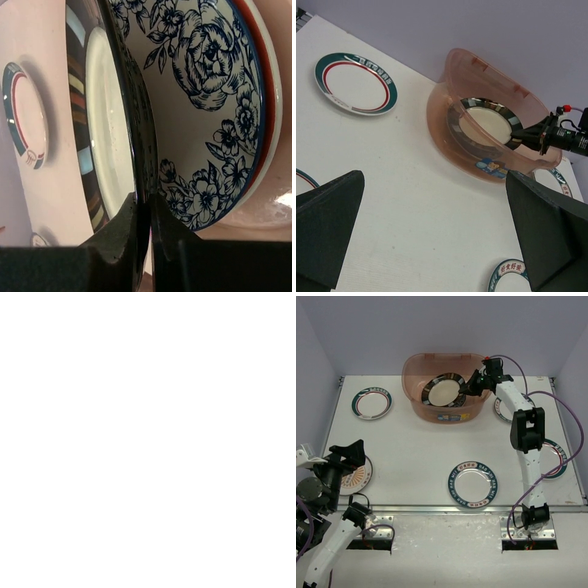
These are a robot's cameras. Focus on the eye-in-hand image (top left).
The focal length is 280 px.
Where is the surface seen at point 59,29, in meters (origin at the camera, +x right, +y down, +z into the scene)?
(-0.117, -0.157, 0.373)

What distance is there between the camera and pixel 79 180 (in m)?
0.430

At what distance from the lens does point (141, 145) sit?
0.129m

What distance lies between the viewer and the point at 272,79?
162 millimetres

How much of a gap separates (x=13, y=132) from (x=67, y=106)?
0.800 ft

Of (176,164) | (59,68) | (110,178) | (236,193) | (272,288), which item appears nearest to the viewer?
(272,288)

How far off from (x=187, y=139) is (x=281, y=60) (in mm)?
79

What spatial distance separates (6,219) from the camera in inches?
28.51

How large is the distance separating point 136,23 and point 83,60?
53 millimetres

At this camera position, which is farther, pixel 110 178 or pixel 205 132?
pixel 110 178

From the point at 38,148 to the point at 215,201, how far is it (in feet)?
1.384

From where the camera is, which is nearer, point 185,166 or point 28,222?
point 185,166

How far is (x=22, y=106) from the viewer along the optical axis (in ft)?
1.766

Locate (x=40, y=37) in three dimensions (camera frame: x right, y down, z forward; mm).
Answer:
(-160, -164, 419)

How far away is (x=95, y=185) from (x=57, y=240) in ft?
1.290

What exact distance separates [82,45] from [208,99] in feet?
0.358

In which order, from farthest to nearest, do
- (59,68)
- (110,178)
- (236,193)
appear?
1. (59,68)
2. (110,178)
3. (236,193)

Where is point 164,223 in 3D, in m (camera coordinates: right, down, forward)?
(0.007, 0.027, 0.096)

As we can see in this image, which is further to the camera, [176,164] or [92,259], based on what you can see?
[176,164]

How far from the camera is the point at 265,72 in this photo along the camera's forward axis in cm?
16.2

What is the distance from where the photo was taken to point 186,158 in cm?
20.2

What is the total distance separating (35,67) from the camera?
1.490ft

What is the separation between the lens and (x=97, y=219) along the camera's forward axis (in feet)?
0.831
